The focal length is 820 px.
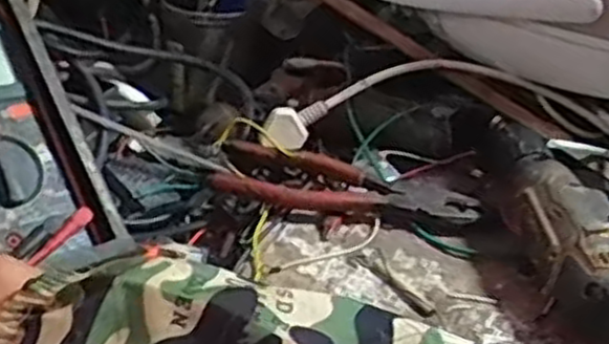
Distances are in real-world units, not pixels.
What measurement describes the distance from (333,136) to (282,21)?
136 millimetres

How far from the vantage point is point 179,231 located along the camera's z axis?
572mm

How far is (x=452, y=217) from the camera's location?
56.2 centimetres

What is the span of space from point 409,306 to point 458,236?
83 millimetres

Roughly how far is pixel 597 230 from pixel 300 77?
1.007 ft

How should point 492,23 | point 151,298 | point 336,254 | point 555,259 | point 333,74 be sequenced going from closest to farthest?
point 151,298 < point 555,259 < point 336,254 < point 492,23 < point 333,74

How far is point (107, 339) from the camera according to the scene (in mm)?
360

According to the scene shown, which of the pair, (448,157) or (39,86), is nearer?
(39,86)

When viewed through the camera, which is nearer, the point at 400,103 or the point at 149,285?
the point at 149,285

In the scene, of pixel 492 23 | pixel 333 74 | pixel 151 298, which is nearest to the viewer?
pixel 151 298

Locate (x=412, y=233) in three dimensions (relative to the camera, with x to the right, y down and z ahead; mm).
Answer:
(74, 42, 562)

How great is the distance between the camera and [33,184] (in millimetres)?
492

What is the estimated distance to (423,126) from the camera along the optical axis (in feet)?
2.034

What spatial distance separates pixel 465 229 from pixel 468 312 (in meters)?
0.080

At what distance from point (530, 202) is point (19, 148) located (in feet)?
1.037

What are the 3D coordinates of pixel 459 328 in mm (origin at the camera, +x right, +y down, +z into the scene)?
(93, 93, 486)

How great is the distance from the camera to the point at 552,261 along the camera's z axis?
479 mm

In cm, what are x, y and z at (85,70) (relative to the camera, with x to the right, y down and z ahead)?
(-16.6, -7.7, 62.9)

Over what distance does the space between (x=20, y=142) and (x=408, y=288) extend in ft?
0.830

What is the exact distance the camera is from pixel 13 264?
40.4cm

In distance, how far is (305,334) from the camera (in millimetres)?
365

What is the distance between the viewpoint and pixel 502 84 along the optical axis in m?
0.623

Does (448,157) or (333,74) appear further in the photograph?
(333,74)
